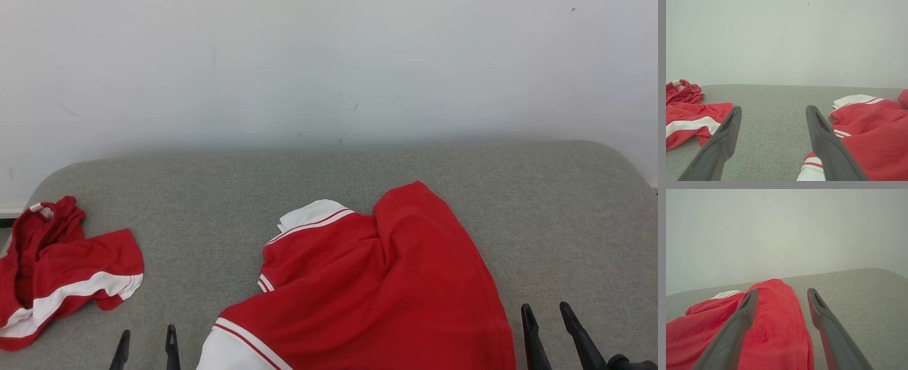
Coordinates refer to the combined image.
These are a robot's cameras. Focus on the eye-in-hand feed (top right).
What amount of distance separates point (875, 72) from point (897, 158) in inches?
21.18

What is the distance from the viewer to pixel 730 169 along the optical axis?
213mm

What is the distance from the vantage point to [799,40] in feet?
2.041

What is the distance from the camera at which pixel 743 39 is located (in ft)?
2.007

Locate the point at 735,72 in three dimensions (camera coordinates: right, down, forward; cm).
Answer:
(-21.7, -7.5, 65.3)

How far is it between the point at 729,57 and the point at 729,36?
0.079m

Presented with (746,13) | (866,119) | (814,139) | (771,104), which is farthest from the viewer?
(746,13)

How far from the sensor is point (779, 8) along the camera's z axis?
584mm

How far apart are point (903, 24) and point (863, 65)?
18.9cm

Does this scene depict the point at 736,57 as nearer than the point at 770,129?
No

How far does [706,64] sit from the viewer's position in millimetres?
637

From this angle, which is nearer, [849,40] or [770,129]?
[770,129]

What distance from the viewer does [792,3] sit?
58.0 centimetres

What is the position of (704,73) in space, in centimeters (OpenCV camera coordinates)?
(-35.4, -7.3, 65.1)

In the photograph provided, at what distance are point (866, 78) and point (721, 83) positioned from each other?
0.612 meters

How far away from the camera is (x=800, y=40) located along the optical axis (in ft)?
2.042

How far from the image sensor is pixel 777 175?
210 mm
